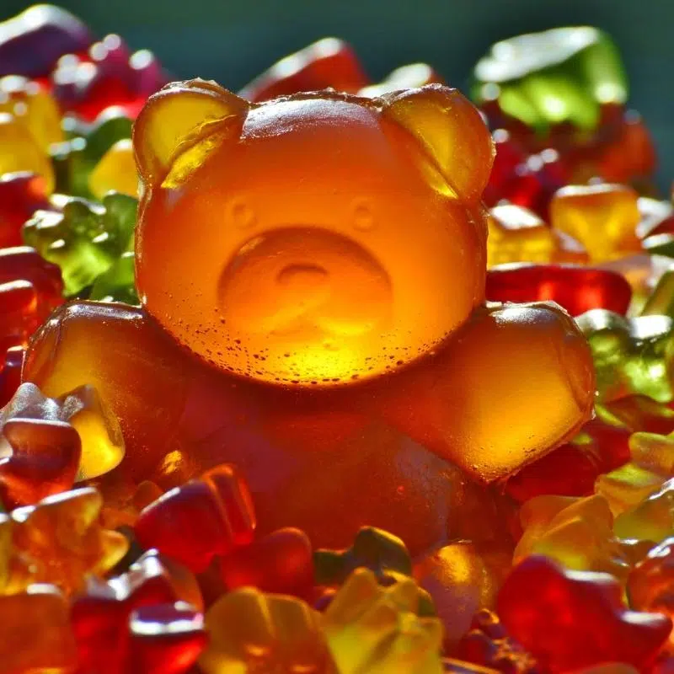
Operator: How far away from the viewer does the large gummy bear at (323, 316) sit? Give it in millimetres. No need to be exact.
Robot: 177
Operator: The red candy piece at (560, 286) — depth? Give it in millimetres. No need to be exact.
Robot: 228
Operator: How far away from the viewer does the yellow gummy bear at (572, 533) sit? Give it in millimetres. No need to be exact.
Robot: 181
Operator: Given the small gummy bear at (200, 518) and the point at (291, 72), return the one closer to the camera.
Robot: small gummy bear at (200, 518)
